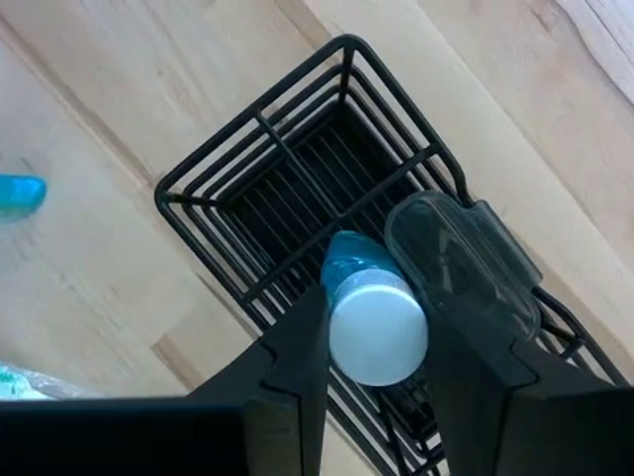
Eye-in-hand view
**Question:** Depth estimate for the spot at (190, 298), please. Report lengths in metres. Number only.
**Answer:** 0.23

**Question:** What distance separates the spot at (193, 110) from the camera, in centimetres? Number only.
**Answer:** 22

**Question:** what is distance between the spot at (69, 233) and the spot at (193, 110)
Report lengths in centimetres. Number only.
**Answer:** 9

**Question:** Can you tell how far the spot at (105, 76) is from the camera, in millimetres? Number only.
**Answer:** 222

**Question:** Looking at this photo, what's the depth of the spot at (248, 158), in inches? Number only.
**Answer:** 9

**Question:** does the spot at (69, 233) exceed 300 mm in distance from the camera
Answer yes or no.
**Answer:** No

